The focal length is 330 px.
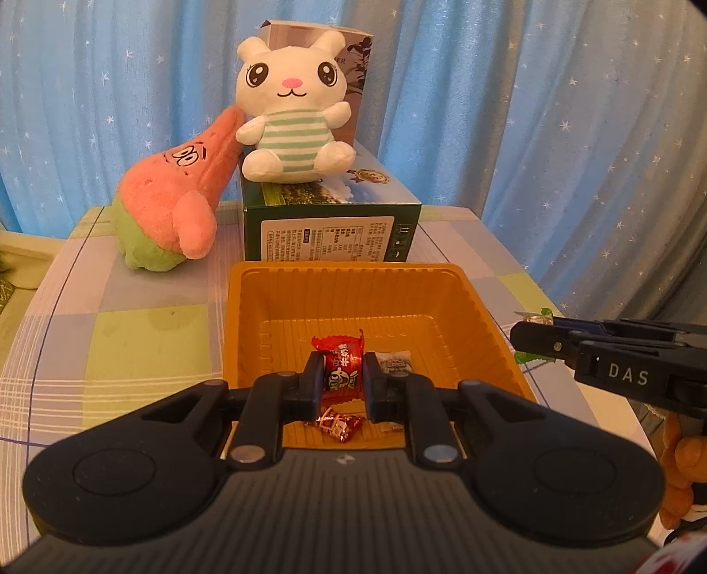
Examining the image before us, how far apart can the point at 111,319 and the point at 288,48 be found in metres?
0.364

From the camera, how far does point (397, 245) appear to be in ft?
1.306

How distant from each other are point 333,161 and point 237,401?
27.6 cm

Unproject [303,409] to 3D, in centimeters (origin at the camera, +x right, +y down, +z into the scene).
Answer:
(-1.2, 3.9, 9.4)

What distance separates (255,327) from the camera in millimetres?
333

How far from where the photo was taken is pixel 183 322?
1.114 feet

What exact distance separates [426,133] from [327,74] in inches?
16.85

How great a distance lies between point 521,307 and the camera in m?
0.457

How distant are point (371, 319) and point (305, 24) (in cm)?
38.8

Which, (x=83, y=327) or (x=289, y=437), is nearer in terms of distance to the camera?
(x=289, y=437)

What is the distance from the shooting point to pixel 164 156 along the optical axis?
36.3 centimetres

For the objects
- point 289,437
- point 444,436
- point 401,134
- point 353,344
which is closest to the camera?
point 444,436

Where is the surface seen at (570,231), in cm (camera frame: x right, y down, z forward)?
(65.7, -13.9, 79.1)

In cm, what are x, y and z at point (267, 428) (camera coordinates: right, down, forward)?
(-1.8, 3.5, 6.9)

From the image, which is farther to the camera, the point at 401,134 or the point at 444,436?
the point at 401,134

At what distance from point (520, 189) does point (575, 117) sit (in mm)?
241

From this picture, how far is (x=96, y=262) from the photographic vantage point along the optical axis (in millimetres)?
374

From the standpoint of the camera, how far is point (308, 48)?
0.317 meters

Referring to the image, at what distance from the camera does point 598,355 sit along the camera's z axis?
0.112 m

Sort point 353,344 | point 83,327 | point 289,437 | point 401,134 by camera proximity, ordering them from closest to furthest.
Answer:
point 353,344
point 289,437
point 83,327
point 401,134

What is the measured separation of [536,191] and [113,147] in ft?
3.322

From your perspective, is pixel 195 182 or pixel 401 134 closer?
pixel 195 182

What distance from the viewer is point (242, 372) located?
0.251 m
